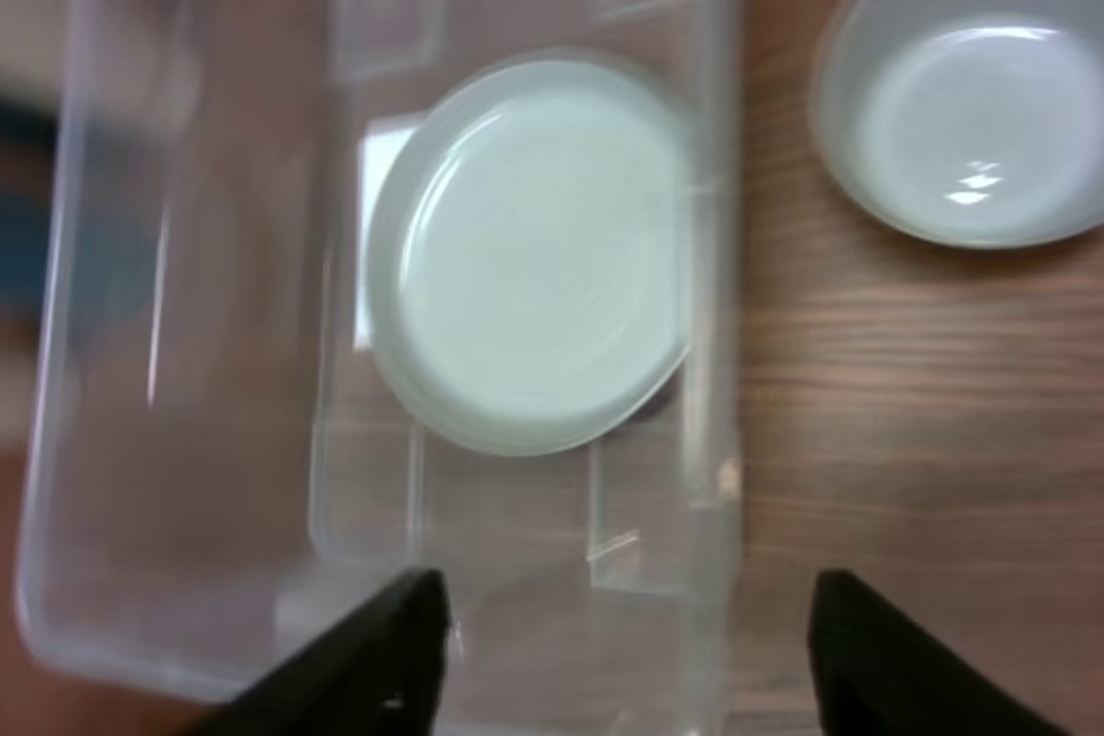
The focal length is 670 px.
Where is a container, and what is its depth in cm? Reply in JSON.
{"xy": [244, 483], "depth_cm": 33.6}
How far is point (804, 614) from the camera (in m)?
0.280
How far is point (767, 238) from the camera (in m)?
0.299
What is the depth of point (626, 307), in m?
0.309
